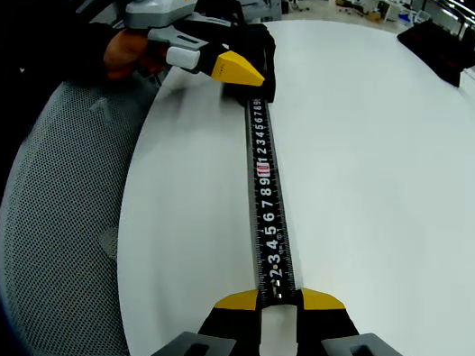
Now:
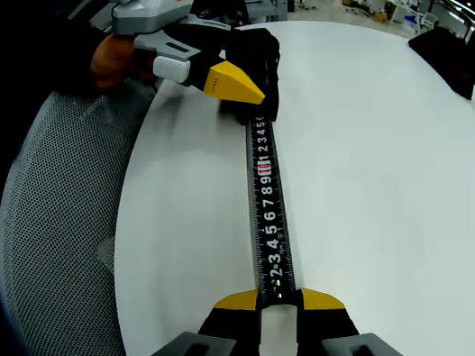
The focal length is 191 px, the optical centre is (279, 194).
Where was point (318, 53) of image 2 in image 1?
[312, 49]
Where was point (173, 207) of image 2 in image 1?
[179, 181]
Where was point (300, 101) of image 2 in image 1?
[296, 89]
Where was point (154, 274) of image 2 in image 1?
[157, 245]
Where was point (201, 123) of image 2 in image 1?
[205, 109]
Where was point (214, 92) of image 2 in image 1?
[220, 77]
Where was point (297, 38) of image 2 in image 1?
[293, 36]
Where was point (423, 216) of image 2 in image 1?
[415, 186]
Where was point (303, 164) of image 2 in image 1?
[299, 139]
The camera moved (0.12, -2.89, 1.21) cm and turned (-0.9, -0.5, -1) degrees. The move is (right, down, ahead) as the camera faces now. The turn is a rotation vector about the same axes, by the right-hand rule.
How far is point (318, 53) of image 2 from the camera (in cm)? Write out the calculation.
In image 1: (312, 49)
Lens distortion: too large to triangulate
Depth ≈ 24.5 cm
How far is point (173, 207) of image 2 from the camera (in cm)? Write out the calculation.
In image 1: (179, 181)
Lens distortion: too large to triangulate
Depth ≈ 15.4 cm
